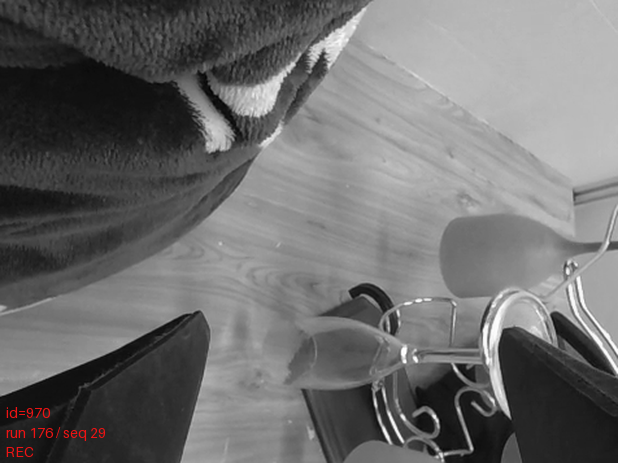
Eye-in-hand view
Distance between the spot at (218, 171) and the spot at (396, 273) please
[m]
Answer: About 0.474 metres, straight-line.
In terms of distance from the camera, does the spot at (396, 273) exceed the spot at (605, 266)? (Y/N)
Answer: N
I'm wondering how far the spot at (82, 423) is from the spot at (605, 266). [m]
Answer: It comes to 1.066 metres.
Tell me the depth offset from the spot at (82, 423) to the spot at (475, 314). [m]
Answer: It's 0.618 metres deeper.
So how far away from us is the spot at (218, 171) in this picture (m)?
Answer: I'd say 0.171 metres.
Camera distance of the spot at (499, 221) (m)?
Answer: 0.454 metres from the camera.
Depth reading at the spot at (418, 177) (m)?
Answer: Estimated at 0.681 metres.
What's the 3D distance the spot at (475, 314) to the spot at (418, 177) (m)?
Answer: approx 0.212 metres
